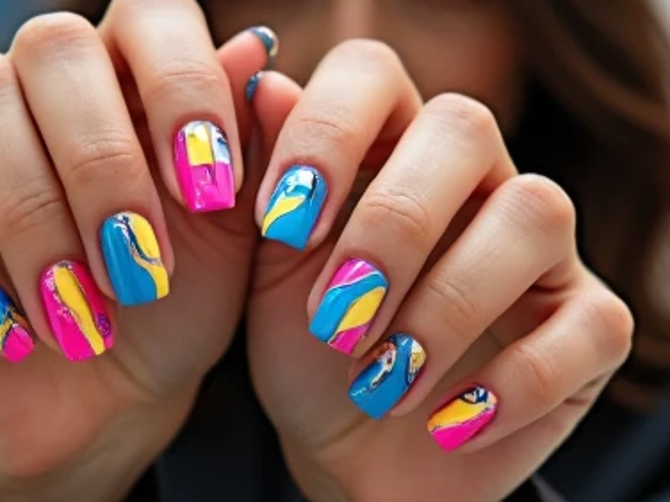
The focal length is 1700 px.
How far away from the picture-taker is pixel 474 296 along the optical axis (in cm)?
88

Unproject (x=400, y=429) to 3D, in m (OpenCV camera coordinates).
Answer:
(0.04, 0.11, 1.01)

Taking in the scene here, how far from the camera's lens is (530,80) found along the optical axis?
161 centimetres

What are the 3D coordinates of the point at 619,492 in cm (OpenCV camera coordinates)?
(25, 21, 150)

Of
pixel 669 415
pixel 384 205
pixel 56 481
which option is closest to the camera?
pixel 384 205

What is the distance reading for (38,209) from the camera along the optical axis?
878 millimetres

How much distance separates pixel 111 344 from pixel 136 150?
0.14 meters

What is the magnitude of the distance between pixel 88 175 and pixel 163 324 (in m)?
0.19

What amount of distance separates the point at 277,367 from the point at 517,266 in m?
0.20

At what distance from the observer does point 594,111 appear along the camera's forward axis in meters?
1.58

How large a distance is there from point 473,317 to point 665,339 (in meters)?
0.77

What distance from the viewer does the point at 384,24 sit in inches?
56.2

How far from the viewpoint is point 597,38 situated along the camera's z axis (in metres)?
1.58

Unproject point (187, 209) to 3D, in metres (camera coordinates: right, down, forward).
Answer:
(-0.08, -0.02, 0.94)

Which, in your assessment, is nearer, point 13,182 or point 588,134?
point 13,182

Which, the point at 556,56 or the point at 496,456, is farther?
the point at 556,56

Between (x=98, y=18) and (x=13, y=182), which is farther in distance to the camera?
(x=98, y=18)

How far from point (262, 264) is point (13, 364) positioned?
0.16 m

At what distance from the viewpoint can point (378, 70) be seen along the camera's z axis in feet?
3.00

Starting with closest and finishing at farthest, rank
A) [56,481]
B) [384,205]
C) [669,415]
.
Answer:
[384,205], [56,481], [669,415]

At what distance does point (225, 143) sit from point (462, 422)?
200mm

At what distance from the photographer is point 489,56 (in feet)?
5.05

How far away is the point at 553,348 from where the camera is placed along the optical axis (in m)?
0.91
